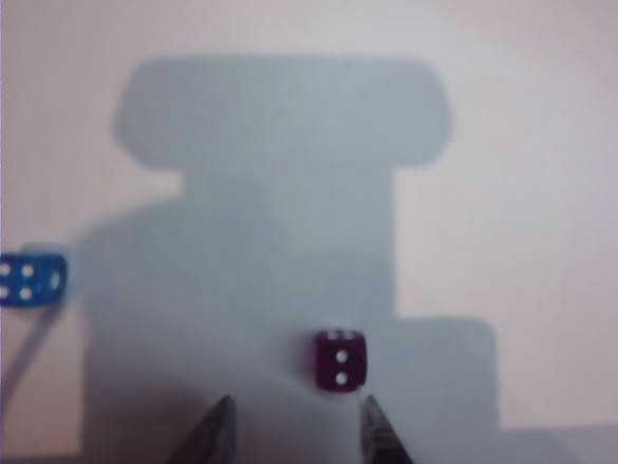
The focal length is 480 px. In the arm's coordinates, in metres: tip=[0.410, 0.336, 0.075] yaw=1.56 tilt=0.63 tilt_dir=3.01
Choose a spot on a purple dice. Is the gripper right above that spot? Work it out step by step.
Purple dice: at (339, 348)
Going straight down, the gripper lands at: (301, 364)
Error right in the picture ≈ 0.009 m
Error up in the picture ≈ 0.006 m
Picture right, in the arm's axes = (cos(yaw), sin(yaw)) = (cos(1.56), sin(1.56)) = (0.011, 1.000)
Picture up, in the arm's axes = (-sin(yaw), cos(yaw)) = (-1.000, 0.011)
Move = error right · picture right + error up · picture up = 0.009 · (0.011, 1.000) + 0.006 · (-1.000, 0.011) = (-0.006, 0.009) m
New position = tip + move = (0.410, 0.336) + (-0.006, 0.009) = (0.404, 0.345) m
Length of the move = √((-0.006)² + 0.009²) = 0.011 m
Lined up (within 0.02 m)? 0.011 < 0.02, so yes
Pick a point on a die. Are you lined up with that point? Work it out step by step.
Die: at (32, 278)
Going straight down, the gripper lands at: (301, 364)
Error right in the picture ≈ -0.058 m
Error up in the picture ≈ 0.021 m
Picture right, in the arm's axes = (cos(yaw), sin(yaw)) = (cos(1.56), sin(1.56)) = (0.011, 1.000)
Picture up, in the arm's axes = (-sin(yaw), cos(yaw)) = (-1.000, 0.011)
Move = error right · picture right + error up · picture up = -0.058 · (0.011, 1.000) + 0.021 · (-1.000, 0.011) = (-0.022, -0.058) m
New position = tip + move = (0.410, 0.336) + (-0.022, -0.058) = (0.388, 0.278) m
Length of the move = √((-0.022)² + (-0.058)²) = 0.062 m
Lined up (within 0.02 m)? 0.062 ≥ 0.02, so no
